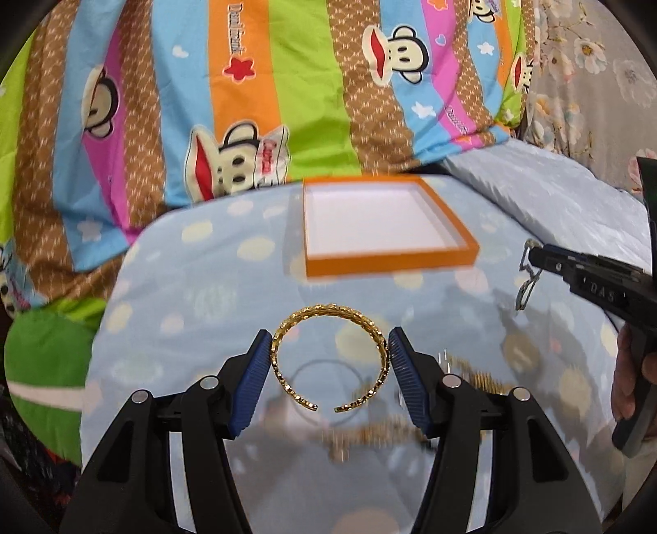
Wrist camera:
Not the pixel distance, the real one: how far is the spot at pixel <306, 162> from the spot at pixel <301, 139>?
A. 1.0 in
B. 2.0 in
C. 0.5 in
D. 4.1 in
B. 2.0 in
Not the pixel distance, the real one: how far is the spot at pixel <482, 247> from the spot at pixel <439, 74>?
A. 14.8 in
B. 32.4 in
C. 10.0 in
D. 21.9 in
D. 21.9 in
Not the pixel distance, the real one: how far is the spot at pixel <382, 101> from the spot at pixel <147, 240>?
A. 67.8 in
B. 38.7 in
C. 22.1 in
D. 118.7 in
C. 22.1 in
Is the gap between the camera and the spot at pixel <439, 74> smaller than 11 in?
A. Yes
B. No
B. No
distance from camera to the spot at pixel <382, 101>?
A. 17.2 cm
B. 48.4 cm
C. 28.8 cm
B. 48.4 cm
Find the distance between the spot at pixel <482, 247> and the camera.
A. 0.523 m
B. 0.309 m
B. 0.309 m
